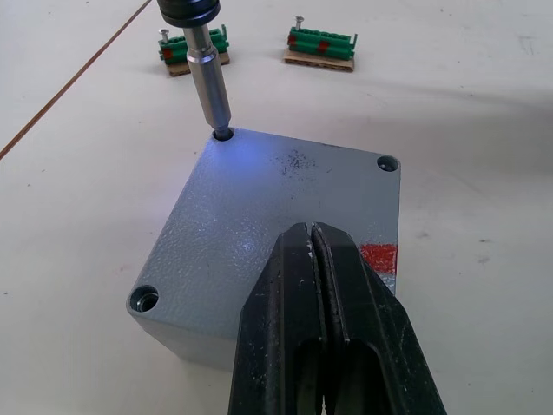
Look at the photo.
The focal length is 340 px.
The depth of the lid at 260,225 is 11.0 centimeters.
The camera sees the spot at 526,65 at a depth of 26.0 centimeters.
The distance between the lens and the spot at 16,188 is 18.0 centimeters.
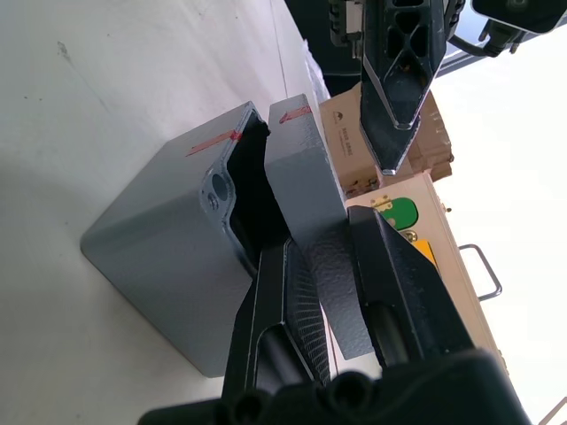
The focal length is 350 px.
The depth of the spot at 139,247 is 9.4 centimeters.
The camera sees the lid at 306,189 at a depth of 8.6 centimeters.
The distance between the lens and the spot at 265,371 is 6.1 centimeters.
